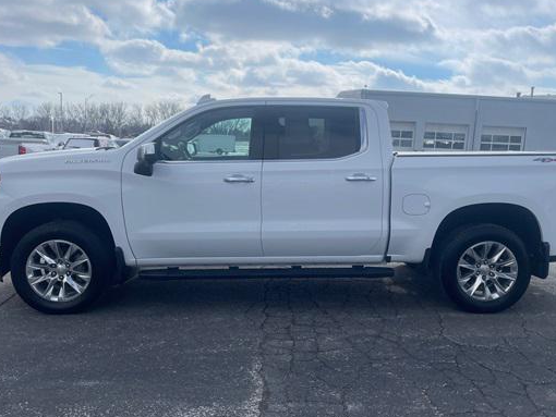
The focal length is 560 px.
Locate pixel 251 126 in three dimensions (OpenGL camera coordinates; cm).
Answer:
(-27, 82, -559)

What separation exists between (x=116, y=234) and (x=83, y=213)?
41cm

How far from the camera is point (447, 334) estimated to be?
5.07 m

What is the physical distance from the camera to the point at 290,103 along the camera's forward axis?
18.7ft

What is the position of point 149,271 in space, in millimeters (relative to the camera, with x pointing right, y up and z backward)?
(-1274, -630, -5562)

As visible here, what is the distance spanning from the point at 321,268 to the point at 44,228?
275cm

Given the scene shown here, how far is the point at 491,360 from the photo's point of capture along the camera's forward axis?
177 inches

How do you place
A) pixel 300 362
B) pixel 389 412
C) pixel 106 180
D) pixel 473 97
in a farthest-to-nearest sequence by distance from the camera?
pixel 473 97 → pixel 106 180 → pixel 300 362 → pixel 389 412

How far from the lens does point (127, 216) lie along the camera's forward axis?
5441 millimetres

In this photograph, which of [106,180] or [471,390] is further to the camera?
[106,180]

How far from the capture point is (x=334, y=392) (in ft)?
12.9

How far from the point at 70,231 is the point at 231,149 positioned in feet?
5.74

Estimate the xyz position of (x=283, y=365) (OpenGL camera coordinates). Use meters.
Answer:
(0.05, -1.24, -4.38)

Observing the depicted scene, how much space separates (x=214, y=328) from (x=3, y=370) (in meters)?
1.77

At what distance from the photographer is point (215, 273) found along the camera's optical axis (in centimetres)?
554

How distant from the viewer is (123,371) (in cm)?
426

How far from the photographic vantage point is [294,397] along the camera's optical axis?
12.6 ft

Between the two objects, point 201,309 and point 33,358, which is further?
point 201,309

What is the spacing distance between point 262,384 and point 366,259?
205cm

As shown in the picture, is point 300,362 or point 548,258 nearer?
point 300,362

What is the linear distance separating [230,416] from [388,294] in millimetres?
3178

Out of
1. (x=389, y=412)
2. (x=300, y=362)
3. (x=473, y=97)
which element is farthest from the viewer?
(x=473, y=97)

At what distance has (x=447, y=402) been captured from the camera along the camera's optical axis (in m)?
3.81
